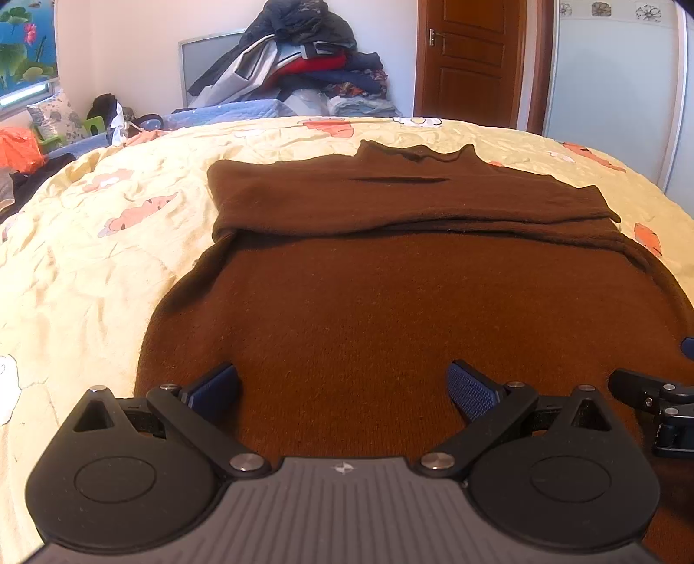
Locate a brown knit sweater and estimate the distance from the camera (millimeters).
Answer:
(389, 304), 172 millimeters

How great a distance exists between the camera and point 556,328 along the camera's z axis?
0.506 ft

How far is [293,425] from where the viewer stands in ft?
0.387

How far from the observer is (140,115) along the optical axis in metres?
1.975

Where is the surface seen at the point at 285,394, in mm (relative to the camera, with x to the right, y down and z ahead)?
(-24, 44, 128)

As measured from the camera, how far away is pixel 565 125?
1.004 metres

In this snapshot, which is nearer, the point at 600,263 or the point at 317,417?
the point at 317,417

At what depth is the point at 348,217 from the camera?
0.226 meters

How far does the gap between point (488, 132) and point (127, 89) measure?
2717 millimetres

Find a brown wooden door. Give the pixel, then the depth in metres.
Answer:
(468, 60), 1.835 metres

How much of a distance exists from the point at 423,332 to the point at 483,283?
0.061m

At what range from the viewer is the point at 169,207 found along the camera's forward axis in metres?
0.278

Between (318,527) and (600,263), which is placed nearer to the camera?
(318,527)

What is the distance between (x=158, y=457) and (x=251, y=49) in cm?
187.3

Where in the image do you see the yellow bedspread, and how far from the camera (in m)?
(86, 260), 0.215 m

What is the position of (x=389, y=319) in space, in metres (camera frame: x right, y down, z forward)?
(0.023, 0.016, 0.164)

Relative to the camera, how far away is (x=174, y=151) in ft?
1.456

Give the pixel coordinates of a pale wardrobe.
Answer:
(616, 86)

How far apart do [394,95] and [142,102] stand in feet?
6.491

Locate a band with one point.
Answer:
[407, 204]

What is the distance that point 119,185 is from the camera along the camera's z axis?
34.7 cm

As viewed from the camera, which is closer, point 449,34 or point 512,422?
point 512,422
